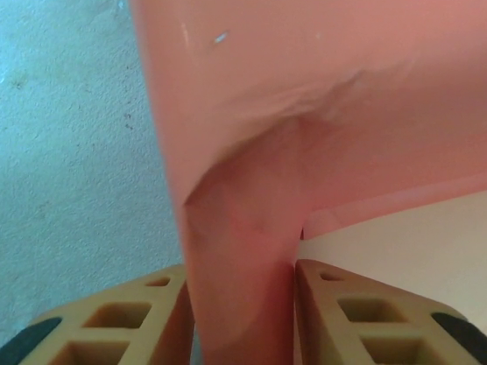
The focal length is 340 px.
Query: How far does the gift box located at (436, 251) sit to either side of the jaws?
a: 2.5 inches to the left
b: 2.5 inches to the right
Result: b
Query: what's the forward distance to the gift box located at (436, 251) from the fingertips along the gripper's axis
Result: 0.6 inches
